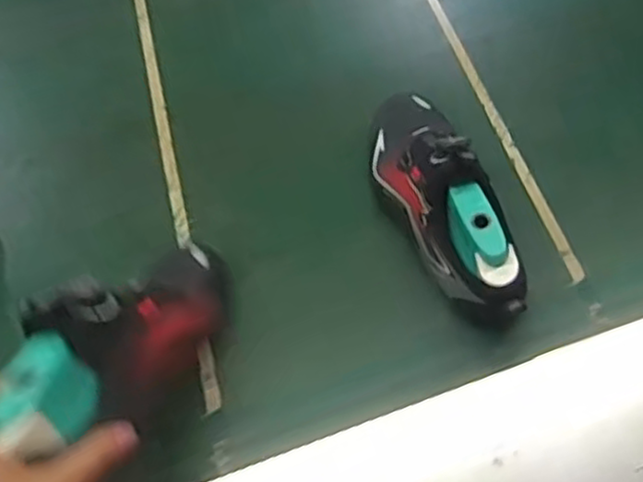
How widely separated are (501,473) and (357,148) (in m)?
0.34

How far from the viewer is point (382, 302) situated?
623 millimetres

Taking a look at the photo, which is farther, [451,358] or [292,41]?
[292,41]

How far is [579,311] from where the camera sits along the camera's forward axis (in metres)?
0.56

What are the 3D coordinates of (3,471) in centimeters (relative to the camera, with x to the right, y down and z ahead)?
(-15.7, 11.9, 42.3)

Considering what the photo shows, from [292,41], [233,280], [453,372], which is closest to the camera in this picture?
[453,372]

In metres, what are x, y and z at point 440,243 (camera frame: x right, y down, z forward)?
(0.098, 0.002, 0.568)

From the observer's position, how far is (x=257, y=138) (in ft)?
2.36

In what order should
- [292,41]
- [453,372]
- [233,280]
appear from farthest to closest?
[292,41], [233,280], [453,372]

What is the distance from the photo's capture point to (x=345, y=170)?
681mm

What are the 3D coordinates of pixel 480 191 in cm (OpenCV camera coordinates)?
(12.3, -3.8, 53.0)

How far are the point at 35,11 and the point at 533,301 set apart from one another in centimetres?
66.6

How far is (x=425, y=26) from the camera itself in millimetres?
763

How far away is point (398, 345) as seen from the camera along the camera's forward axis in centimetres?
60.6

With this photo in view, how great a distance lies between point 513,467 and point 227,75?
1.609 ft

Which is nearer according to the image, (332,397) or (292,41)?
(332,397)

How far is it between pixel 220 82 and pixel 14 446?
433mm

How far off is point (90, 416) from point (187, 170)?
0.29 m

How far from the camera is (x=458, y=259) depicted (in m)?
0.55

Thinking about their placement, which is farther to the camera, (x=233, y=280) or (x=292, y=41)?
(x=292, y=41)

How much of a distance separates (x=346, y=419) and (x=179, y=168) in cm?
29.5

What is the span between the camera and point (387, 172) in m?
0.64

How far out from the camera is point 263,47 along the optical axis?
78.2 cm
